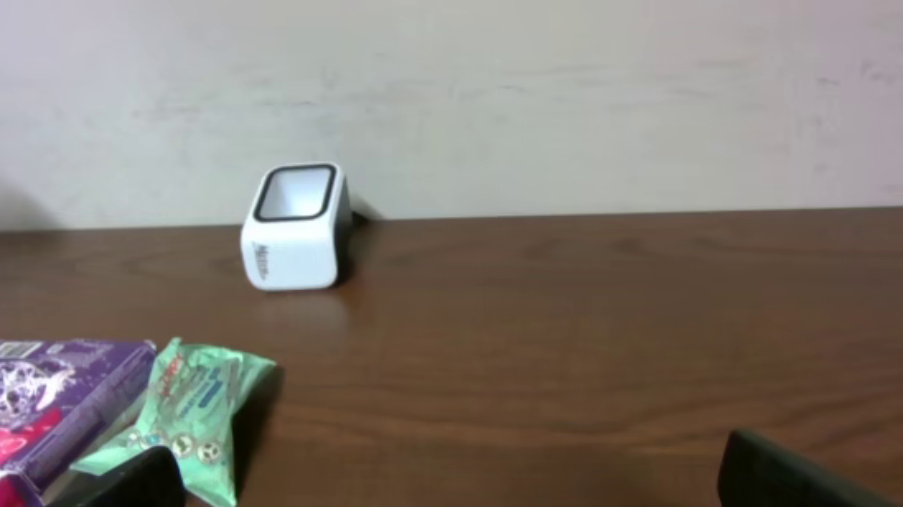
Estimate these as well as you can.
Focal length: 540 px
1. If grasping right here misses the white barcode label at (10, 348), was the gripper too far to the right or left in the camera view?
Right.
2. If air were blown at the white barcode label at (10, 348) from the photo's middle outward, which way would the white barcode label at (10, 348) be pushed, left or right?
Left.
